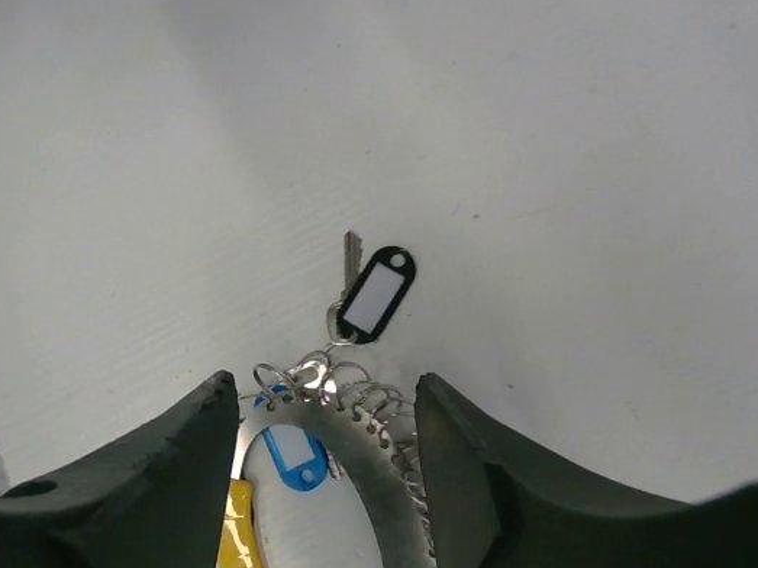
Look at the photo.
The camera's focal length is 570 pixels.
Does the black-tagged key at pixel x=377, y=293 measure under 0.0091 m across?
Nope.

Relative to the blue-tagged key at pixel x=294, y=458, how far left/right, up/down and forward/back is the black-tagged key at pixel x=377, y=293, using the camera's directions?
0.037 m to the right, 0.073 m up, 0.007 m forward.

